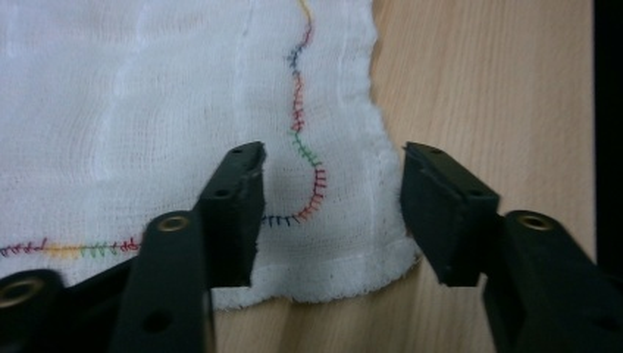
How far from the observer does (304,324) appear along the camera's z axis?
0.328ft

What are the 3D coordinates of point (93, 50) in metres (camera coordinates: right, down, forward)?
(-0.100, -0.058, 0.144)

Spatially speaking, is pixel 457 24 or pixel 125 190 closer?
pixel 125 190

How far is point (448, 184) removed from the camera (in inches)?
2.96

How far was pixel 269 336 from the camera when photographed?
0.099 meters

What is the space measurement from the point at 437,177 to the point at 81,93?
0.147 m

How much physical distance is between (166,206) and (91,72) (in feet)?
0.256

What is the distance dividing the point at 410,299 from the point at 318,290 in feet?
0.097

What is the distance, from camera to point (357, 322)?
9.9cm

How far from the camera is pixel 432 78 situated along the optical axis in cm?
13.0

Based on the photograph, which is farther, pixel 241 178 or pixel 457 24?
pixel 457 24

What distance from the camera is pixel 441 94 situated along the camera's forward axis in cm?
12.7

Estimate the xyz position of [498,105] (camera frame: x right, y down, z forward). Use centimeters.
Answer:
(7.3, -2.8, 12.4)

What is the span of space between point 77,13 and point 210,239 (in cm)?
14.9

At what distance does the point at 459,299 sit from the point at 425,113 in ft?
0.222

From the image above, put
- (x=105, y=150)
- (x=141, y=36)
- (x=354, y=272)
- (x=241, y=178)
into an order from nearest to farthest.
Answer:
(x=241, y=178), (x=354, y=272), (x=105, y=150), (x=141, y=36)

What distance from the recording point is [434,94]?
0.418 ft

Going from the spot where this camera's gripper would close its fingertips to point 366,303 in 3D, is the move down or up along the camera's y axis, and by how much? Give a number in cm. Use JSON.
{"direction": "down", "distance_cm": 4.5}

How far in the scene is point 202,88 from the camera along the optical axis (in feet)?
0.439

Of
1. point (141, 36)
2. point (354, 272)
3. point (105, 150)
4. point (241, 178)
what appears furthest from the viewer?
point (141, 36)

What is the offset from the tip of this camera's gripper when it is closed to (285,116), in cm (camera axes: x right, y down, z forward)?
(-1.5, -1.9, 1.9)

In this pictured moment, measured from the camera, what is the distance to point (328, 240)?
0.109 meters

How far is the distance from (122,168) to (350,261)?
93mm

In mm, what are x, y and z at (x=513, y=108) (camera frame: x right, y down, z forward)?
(79, -27, 123)

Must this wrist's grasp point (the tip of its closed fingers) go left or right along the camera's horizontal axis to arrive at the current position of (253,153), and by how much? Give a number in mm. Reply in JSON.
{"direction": "left", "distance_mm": 22}

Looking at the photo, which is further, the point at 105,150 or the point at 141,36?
the point at 141,36

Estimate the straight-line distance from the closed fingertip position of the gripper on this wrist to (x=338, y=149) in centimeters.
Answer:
1.5
